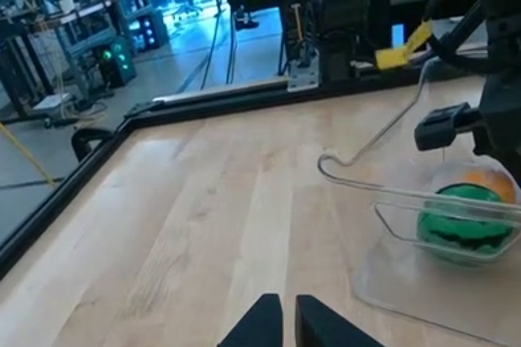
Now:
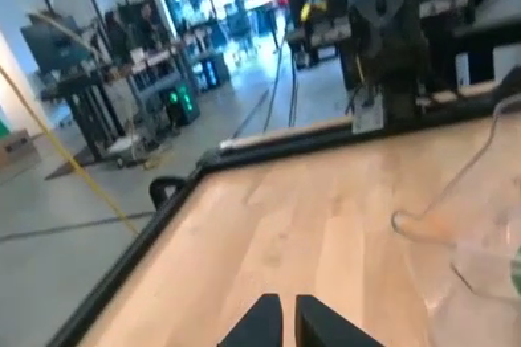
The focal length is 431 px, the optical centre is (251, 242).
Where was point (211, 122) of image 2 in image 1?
[148, 84]
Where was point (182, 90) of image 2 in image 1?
[117, 48]
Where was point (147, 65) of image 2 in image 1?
[78, 16]
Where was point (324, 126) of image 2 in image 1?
[259, 85]
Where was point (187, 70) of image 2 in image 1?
[123, 27]
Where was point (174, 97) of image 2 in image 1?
[108, 54]
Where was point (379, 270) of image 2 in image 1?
[306, 224]
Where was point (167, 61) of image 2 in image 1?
[101, 14]
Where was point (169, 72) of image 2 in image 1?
[103, 27]
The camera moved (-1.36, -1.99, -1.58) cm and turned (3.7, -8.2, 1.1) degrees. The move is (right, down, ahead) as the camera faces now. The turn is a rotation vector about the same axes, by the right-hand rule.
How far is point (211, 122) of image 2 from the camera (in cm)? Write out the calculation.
In image 1: (148, 84)
Lens distortion: small
With the camera's turn undone = (148, 84) rotated by (-3.7, 8.2, -1.1) degrees = (210, 120)
Parallax in y = 120 - 122 = -2 px, too small to triangulate
Depth by eye: about 401.3 cm
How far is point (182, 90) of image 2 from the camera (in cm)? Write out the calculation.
In image 1: (117, 48)
Lens distortion: small
With the camera's turn undone = (117, 48) rotated by (-3.7, 8.2, -1.1) degrees = (182, 88)
Parallax in y = 88 - 90 = -2 px, too small to triangulate
Depth by eye: about 437.7 cm
